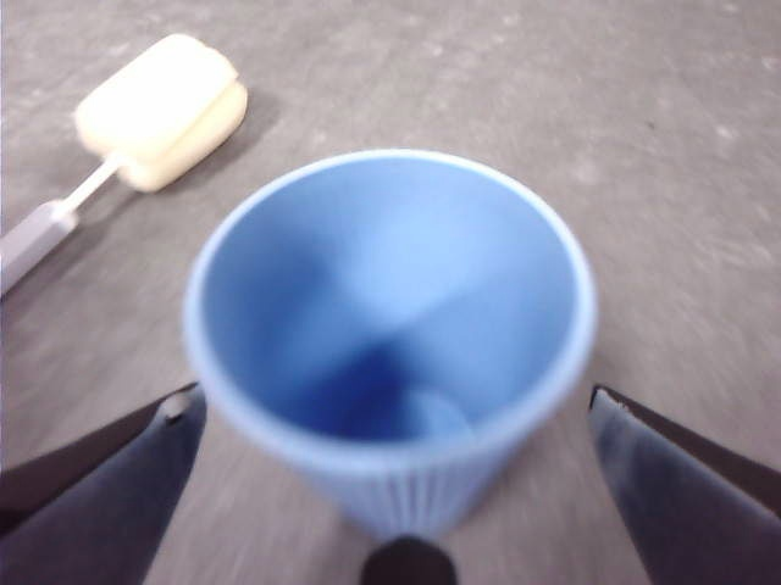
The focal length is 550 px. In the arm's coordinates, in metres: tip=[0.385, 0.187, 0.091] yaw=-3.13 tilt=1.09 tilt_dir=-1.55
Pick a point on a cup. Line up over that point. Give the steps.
Cup: at (391, 352)
Where the gripper would land: (396, 505)
Gap right in the image: about -0.004 m
Gap up in the image: about 0.036 m
Image right, in the arm's axes = (cos(yaw), sin(yaw)) = (cos(-3.13), sin(-3.13)) = (-1.000, -0.012)
Image up, in the arm's axes = (-sin(yaw), cos(yaw)) = (0.012, -1.000)
Move = gap right * image right + gap up * image up = -0.004 * (-1.000, -0.012) + 0.036 * (0.012, -1.000) = (0.004, -0.036) m
New position = tip + move = (0.385, 0.187) + (0.004, -0.036) = (0.389, 0.151) m
Length of the move = sqrt(0.004^2 + (-0.036)^2) = 0.036 m
Lined up before the move (within 0.02 m)? 0.036 >= 0.02, so no
